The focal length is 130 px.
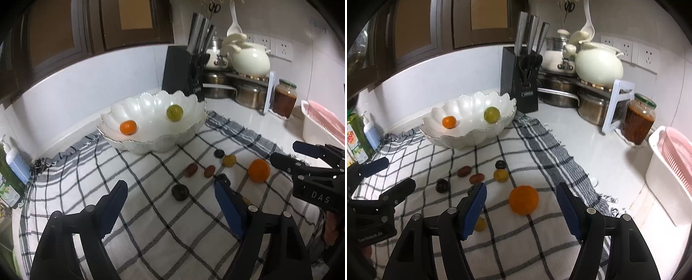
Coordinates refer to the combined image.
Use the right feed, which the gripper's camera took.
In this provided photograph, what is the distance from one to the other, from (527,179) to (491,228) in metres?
0.108

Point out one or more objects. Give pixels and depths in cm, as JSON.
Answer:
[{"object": "scalloped white bowl", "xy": [467, 133], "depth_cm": 23.9}, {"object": "large orange", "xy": [523, 200], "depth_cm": 17.4}, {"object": "green fruit", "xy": [491, 115], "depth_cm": 35.6}, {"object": "white bench", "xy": [580, 138], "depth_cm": 33.4}, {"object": "yellow fruit", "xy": [479, 224], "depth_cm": 15.9}]

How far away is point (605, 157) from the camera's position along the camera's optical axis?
27.5cm

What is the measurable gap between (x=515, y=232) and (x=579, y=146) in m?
0.243

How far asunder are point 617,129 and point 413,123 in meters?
0.766

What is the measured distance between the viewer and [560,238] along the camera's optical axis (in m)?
0.152

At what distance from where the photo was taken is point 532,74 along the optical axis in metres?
0.358

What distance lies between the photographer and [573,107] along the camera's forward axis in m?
0.486

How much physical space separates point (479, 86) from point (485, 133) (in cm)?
33.3

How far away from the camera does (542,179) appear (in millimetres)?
238

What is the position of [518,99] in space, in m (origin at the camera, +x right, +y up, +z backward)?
(-0.011, 0.154, -0.402)

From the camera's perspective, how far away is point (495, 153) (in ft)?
0.966

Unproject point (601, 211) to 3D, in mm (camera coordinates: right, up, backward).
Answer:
(130, -103, -172)

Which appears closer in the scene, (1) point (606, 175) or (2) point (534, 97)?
(1) point (606, 175)

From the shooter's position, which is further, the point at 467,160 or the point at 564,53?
the point at 564,53

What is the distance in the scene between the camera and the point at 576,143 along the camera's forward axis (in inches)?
12.48

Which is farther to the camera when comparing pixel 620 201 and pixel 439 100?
pixel 439 100

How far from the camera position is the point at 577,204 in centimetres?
8.1
